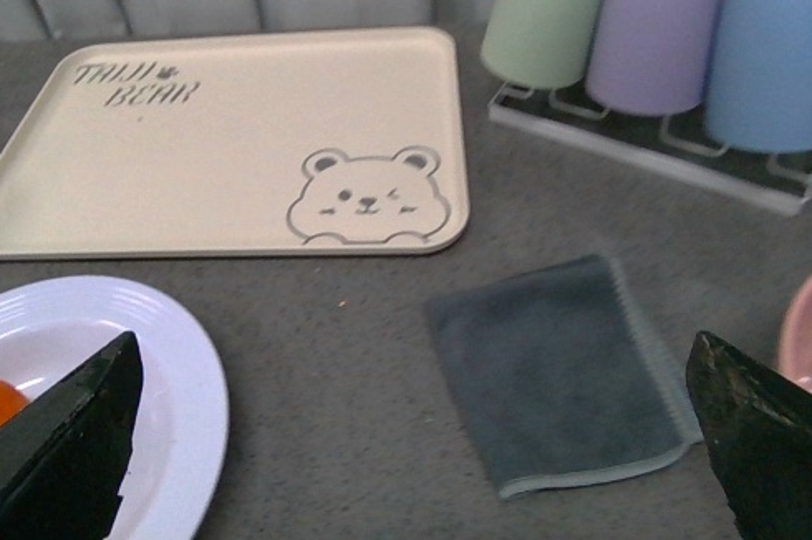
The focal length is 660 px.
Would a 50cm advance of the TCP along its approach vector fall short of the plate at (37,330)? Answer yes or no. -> no
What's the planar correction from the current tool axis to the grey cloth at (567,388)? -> 11.0cm right / 19.7cm down
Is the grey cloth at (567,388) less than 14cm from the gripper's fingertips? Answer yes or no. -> no
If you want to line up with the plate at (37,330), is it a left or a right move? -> left
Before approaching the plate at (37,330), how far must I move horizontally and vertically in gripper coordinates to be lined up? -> 20.1cm left / 20.1cm down
